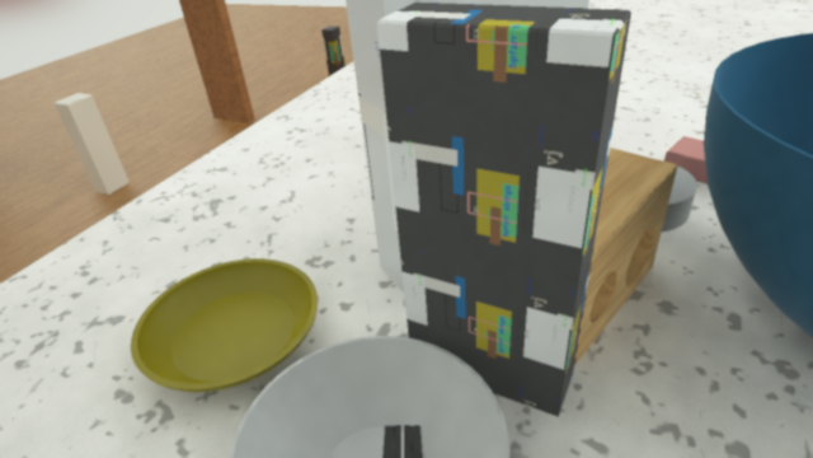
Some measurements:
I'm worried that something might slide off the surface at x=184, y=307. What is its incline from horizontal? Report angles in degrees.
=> 40 deg
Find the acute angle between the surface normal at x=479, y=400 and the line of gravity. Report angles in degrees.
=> 44 deg
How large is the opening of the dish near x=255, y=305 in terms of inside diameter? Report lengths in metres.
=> 0.08 m
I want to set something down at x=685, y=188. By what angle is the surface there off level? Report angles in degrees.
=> 0 deg
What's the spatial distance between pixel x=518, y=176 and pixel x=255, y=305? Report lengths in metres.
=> 0.17 m
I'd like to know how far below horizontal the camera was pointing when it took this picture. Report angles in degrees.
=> 35 deg
